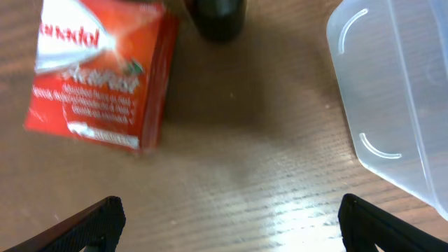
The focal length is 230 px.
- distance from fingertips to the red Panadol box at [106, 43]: 4 inches
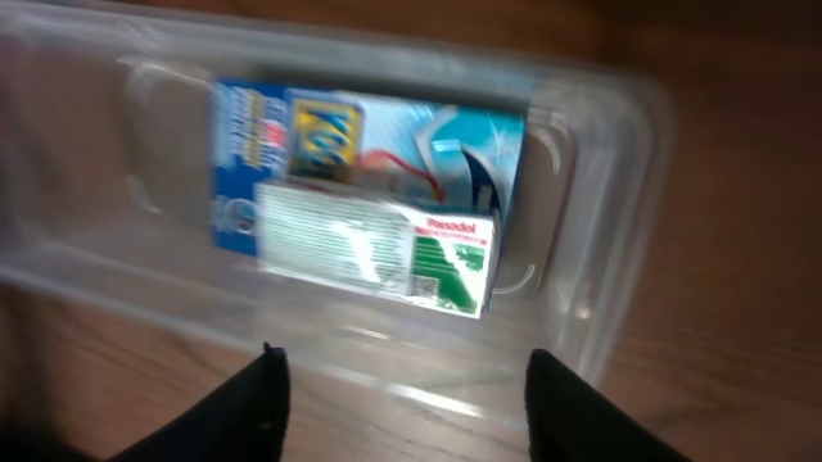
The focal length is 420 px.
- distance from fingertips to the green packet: 4 inches
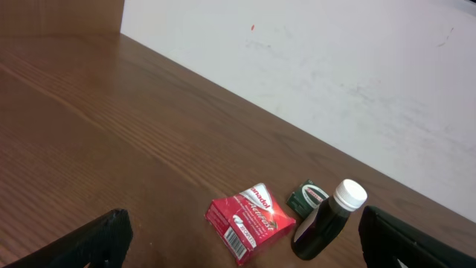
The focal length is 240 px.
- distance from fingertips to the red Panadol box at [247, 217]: 7 inches
